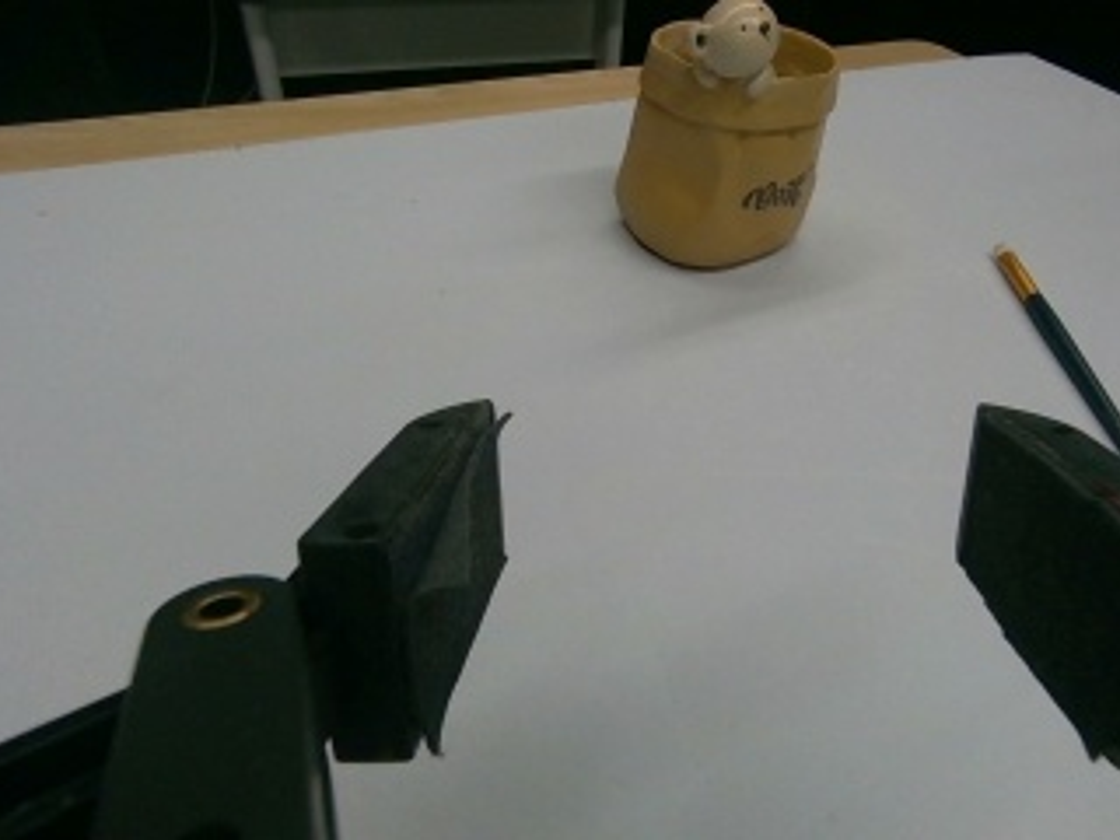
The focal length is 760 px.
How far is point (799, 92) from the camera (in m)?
0.280
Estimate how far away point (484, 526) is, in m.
0.091
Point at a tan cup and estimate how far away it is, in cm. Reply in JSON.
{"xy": [715, 173], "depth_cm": 28.9}
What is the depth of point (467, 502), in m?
0.084
